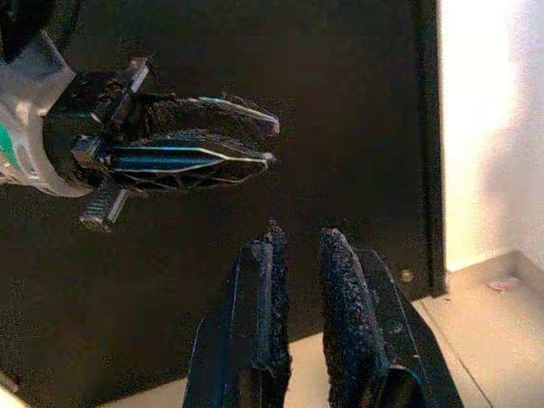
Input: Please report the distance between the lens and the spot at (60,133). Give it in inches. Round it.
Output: 6 inches
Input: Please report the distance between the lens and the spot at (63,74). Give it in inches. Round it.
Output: 7 inches
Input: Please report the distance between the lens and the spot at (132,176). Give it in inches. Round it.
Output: 6 inches
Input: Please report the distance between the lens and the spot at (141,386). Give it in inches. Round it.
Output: 38 inches
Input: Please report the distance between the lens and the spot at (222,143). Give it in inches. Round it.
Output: 6 inches
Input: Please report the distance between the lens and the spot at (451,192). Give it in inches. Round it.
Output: 32 inches
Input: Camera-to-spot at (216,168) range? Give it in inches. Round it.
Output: 6 inches
